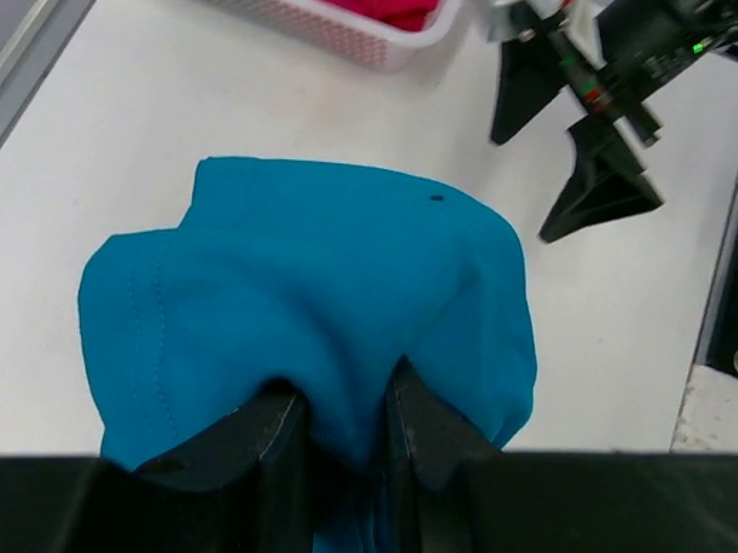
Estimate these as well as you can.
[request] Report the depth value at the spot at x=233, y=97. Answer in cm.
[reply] about 57 centimetres
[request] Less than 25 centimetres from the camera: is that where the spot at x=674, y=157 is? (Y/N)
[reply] N
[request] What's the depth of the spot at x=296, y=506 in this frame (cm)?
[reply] about 10 centimetres
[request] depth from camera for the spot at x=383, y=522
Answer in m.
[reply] about 0.12 metres
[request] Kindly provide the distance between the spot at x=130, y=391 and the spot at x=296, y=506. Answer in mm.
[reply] about 56 millimetres
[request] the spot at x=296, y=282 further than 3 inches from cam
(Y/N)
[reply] Y
